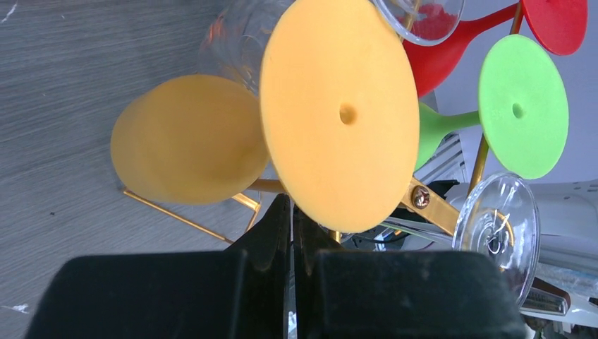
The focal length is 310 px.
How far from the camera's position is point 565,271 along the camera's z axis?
687 millimetres

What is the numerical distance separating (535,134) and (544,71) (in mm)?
39

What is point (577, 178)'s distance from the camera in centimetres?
60.3

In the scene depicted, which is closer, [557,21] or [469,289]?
[469,289]

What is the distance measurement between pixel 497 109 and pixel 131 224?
376 mm

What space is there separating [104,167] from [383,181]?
341 mm

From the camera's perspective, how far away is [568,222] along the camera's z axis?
34.4 cm

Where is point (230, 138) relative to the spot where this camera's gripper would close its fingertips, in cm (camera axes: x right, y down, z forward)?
(-3.3, -3.5, 1.0)

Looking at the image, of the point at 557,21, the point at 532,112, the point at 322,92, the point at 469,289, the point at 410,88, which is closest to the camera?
the point at 469,289

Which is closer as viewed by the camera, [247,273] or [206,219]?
[247,273]

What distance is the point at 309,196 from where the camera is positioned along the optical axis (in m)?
0.095

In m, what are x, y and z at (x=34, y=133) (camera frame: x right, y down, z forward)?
(-0.271, -0.038, 0.309)

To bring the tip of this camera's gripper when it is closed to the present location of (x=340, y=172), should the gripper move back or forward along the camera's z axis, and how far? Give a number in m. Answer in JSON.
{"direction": "back", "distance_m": 0.046}

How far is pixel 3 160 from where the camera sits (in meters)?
0.296

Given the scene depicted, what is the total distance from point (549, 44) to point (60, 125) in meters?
0.424

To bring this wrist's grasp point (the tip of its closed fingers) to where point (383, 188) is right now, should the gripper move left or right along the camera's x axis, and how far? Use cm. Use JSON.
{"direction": "right", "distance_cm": 3.5}

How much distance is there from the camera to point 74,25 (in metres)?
0.326

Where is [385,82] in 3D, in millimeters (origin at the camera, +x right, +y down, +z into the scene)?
(33, -34, 117)

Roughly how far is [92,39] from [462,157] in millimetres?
785

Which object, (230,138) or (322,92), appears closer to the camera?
(322,92)

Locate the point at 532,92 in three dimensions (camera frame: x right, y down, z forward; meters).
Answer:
(0.121, -0.040, 0.156)

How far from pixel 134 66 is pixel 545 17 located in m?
0.385

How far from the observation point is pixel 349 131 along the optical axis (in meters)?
0.107

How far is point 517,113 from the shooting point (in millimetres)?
152

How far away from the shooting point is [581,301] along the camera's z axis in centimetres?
71.7

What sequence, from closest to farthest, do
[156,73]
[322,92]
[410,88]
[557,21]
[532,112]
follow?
1. [322,92]
2. [410,88]
3. [532,112]
4. [557,21]
5. [156,73]

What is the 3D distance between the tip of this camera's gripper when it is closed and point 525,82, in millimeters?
134
